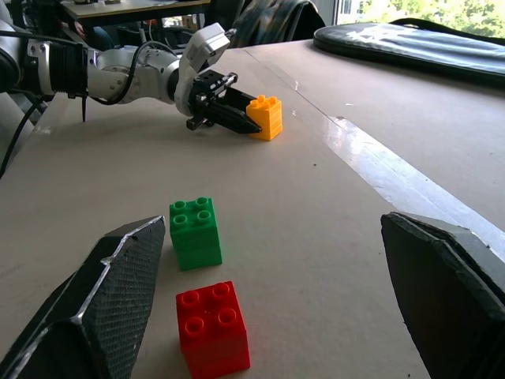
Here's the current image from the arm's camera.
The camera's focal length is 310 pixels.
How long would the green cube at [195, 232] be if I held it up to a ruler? 4.8 cm.
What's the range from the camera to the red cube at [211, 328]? 14.5 cm.
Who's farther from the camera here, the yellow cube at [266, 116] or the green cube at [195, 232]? The yellow cube.
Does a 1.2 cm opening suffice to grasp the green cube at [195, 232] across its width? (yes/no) No.
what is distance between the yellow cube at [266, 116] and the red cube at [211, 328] 25.4 cm.
